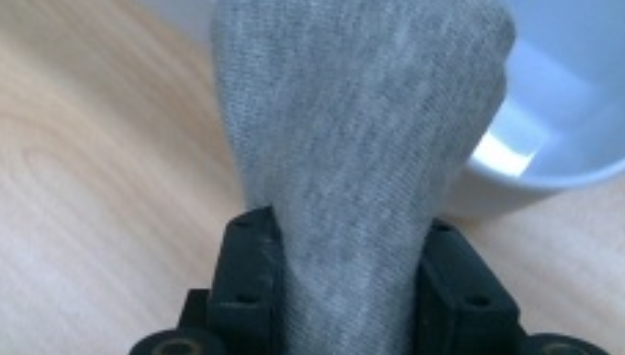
(1) How far away from the viewer does the point at (x=571, y=171) sit, in centimetres?
Solution: approximately 20.1 cm
(2) At which pixel can you see the rolled grey sock, and how far away, in centimetres? Answer "None" if you can't see it.
Solution: (x=356, y=169), 8.3 cm
(3) Along the viewing direction, how far away is the point at (x=318, y=298), in centimetres?
Solution: approximately 8.2 cm
